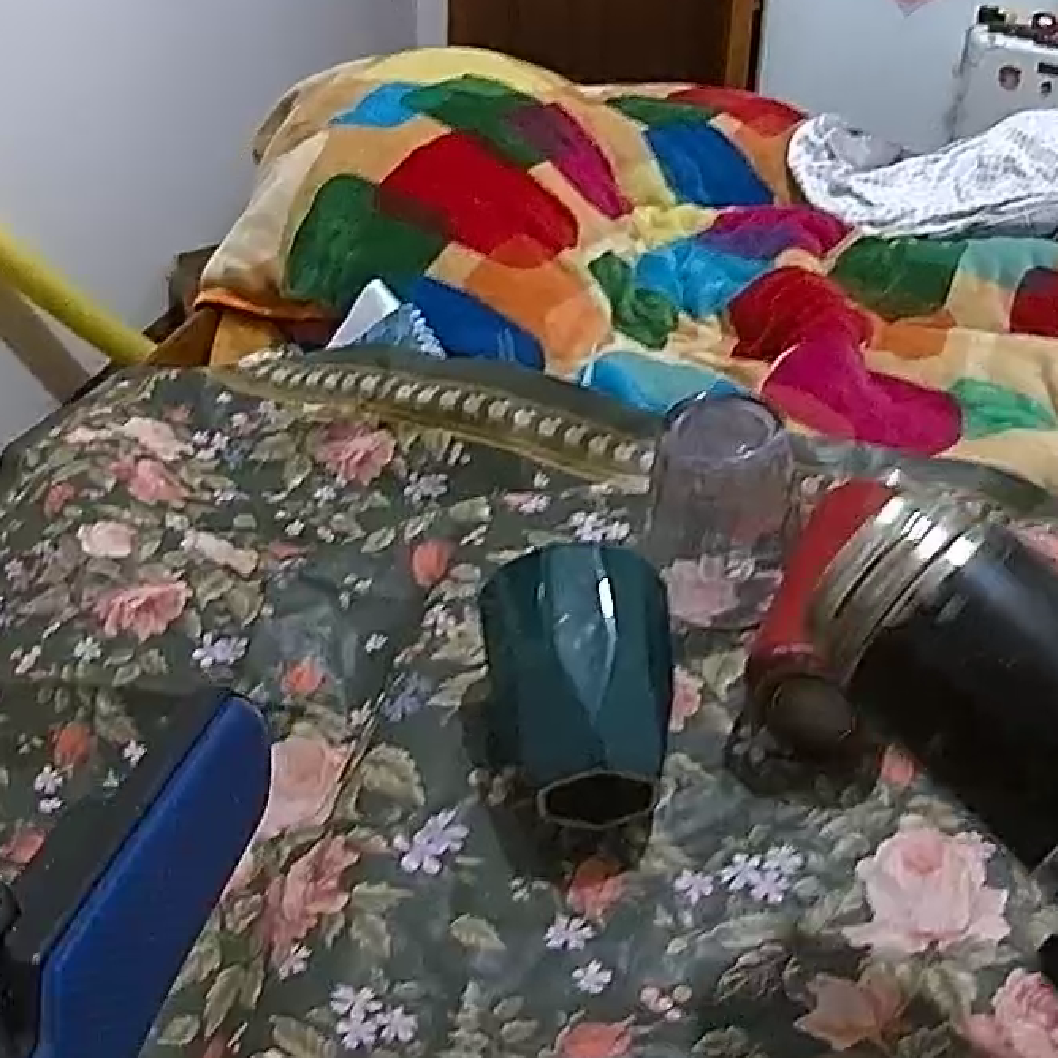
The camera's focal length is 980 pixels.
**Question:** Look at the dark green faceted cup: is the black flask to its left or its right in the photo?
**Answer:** Right.

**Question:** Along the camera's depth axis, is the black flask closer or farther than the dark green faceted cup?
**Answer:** Closer.

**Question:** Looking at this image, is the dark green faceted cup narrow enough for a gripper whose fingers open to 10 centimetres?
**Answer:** Yep.

